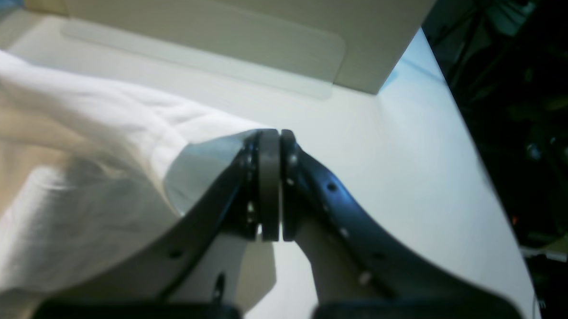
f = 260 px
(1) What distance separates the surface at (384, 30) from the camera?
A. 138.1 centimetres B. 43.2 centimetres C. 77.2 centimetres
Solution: B
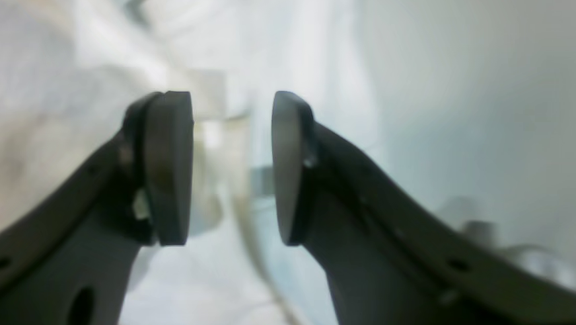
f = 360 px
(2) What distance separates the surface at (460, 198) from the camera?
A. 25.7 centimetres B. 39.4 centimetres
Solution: A
